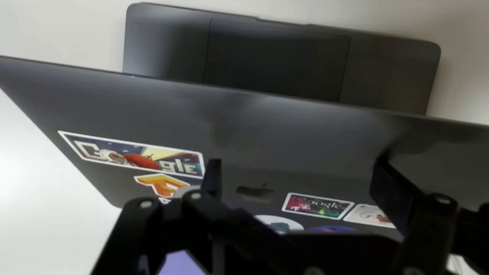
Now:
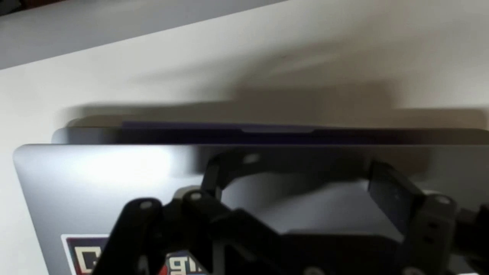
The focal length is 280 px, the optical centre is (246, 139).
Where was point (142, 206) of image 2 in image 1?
on the gripper
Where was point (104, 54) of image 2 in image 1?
out of view
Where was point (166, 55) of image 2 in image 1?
out of view
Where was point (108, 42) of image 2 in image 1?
out of view
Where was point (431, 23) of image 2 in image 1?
out of view
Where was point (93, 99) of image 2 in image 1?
out of view
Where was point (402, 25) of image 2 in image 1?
out of view
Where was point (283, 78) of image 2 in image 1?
out of view
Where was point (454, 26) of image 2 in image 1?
out of view
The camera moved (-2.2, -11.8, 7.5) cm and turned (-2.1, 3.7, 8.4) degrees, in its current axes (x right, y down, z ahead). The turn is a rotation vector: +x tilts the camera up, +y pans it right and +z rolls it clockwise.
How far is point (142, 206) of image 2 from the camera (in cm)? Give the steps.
In image 1: it moves with the camera, so can't triangulate
Depth ≈ 10.5 cm
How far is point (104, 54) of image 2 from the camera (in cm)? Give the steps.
In image 1: out of view, so can't triangulate
Depth ≈ 18.5 cm
